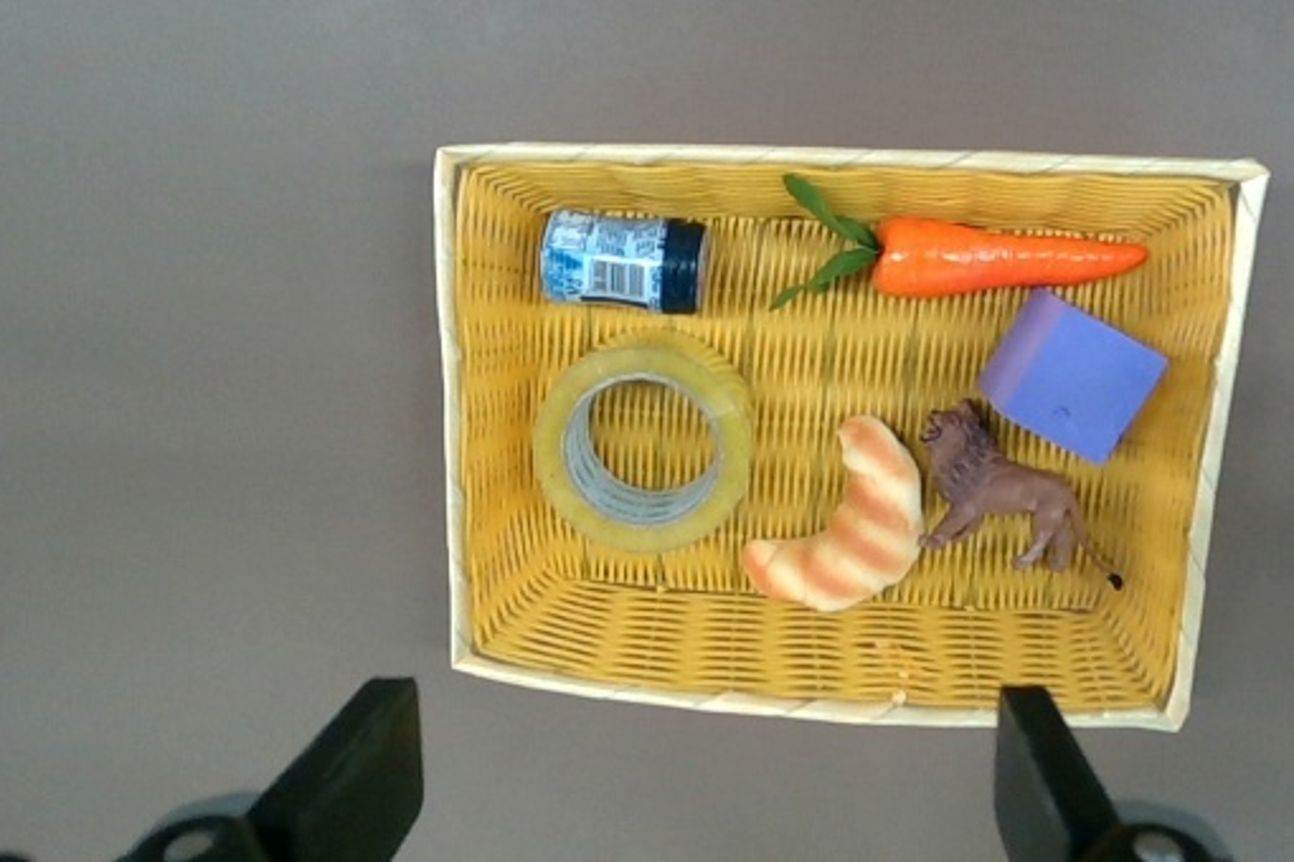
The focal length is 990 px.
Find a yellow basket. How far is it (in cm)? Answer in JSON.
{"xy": [554, 612], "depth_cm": 55.3}
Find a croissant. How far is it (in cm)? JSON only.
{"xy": [830, 569], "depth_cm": 52.6}
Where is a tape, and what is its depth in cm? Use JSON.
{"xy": [610, 510], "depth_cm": 51.5}
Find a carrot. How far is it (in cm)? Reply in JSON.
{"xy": [919, 257], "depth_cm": 48.9}
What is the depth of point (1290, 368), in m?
0.528
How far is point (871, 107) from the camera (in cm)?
51.2
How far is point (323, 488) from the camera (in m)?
0.570
